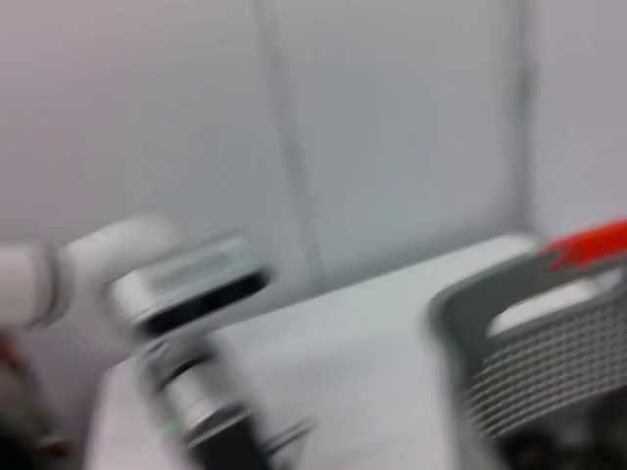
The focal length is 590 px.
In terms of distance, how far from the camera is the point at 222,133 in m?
0.715

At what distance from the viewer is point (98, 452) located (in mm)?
646

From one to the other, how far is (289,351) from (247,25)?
37.7 centimetres

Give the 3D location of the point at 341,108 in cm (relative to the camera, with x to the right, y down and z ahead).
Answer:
(2.7, -16.2, 73.7)

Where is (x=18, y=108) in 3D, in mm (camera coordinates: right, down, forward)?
(-326, -141, 648)

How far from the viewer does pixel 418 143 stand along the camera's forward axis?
0.783 meters

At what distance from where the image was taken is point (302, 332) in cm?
73.0

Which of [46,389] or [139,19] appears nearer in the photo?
[139,19]

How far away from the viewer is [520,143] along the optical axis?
0.811 metres

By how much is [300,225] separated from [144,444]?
1.073 feet

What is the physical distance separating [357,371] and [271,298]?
0.223 m

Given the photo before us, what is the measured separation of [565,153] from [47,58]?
62.7cm

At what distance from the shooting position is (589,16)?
0.656 meters

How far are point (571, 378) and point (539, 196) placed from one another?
393 millimetres

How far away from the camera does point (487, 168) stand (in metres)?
0.820

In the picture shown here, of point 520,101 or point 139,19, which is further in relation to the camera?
point 520,101

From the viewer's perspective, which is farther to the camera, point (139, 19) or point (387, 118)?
point (387, 118)

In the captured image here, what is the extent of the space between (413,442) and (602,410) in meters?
0.167

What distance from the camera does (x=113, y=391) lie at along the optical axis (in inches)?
28.82

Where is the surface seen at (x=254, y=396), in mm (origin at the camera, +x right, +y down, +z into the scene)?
(-72, 174, 656)

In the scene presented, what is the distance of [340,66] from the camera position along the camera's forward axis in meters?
0.712
